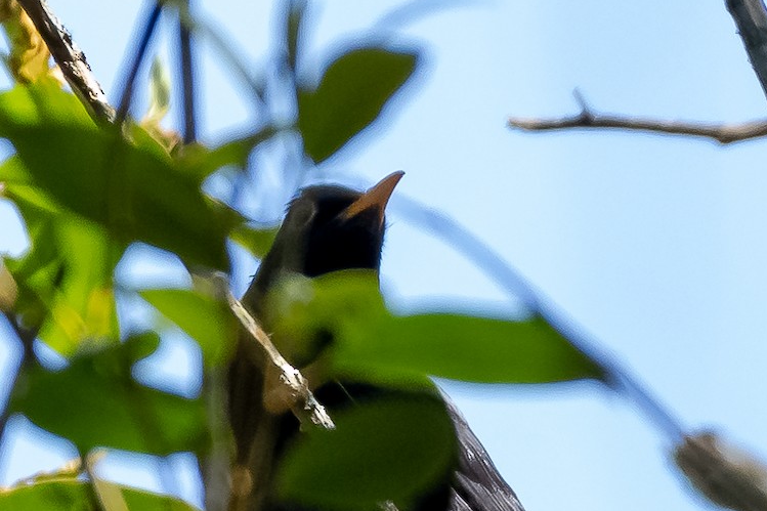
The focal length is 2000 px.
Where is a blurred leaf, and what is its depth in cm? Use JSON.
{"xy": [422, 339], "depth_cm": 49.6}
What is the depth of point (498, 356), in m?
0.494
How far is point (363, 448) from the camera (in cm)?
50.4
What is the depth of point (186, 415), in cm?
50.3
